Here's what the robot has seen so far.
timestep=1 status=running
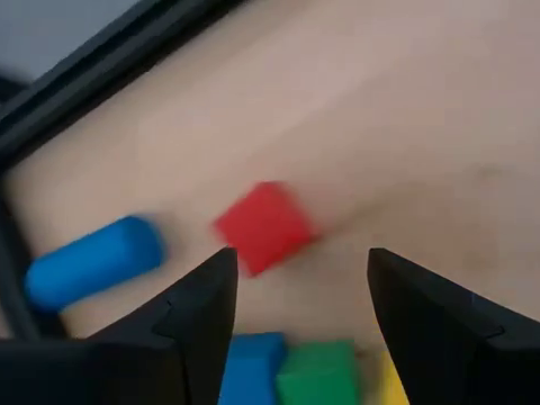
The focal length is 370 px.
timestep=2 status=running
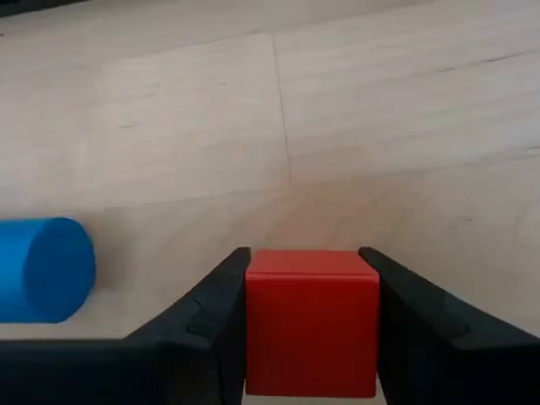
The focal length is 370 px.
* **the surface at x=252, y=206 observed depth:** 3.9 in.
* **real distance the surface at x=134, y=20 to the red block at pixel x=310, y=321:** 3.5 in.
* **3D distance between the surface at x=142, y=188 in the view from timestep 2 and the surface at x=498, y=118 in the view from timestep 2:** 3.8 in.
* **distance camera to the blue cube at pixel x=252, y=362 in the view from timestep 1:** 5.8 in.
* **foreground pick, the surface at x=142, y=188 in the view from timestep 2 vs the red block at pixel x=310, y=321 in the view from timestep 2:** The red block at pixel x=310, y=321 in the view from timestep 2.
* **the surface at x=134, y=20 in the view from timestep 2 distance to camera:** 3.9 in.
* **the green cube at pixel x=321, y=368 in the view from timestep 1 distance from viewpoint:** 5.7 in.
